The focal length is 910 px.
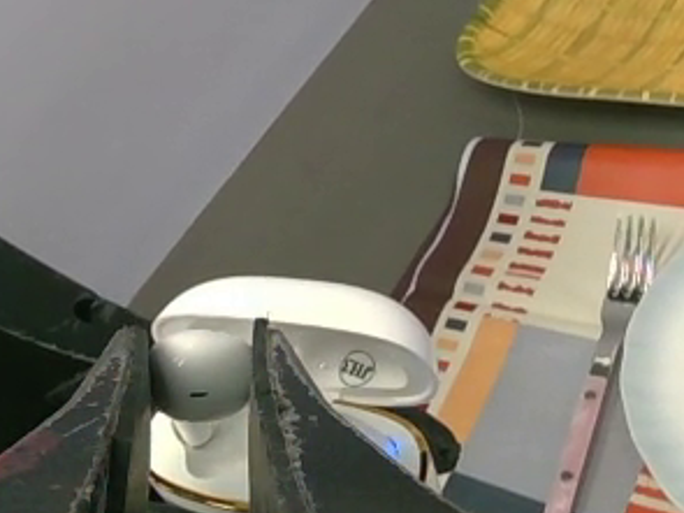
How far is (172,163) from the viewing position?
0.78 m

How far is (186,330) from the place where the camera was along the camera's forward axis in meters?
0.15

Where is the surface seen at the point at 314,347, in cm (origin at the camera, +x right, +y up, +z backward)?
(-0.5, -1.6, -16.1)

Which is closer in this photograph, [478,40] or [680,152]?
[680,152]

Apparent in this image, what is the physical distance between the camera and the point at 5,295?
7.61 inches

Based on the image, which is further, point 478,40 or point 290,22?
point 290,22

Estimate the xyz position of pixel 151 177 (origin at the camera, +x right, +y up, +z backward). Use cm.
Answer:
(-16.4, 6.8, -76.8)

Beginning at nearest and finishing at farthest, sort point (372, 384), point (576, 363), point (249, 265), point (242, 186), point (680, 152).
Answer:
1. point (372, 384)
2. point (576, 363)
3. point (680, 152)
4. point (249, 265)
5. point (242, 186)

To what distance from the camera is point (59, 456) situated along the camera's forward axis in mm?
91

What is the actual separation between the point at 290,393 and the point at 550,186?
0.51 m

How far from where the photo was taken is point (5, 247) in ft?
0.65

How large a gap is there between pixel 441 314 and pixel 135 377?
471 mm

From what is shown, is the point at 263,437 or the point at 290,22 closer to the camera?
the point at 263,437

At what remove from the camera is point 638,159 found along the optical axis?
57.5 cm

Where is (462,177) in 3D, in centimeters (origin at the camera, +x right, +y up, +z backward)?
(8.0, 5.4, -63.4)

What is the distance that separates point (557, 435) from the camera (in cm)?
49.8

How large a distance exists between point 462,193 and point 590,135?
9.1cm

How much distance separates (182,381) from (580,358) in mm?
409

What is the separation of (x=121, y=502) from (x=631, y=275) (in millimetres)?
489

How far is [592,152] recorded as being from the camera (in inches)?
23.38

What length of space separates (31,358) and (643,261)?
1.359 ft

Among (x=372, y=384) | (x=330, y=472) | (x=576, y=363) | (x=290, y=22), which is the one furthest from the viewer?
(x=290, y=22)

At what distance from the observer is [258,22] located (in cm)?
81.5
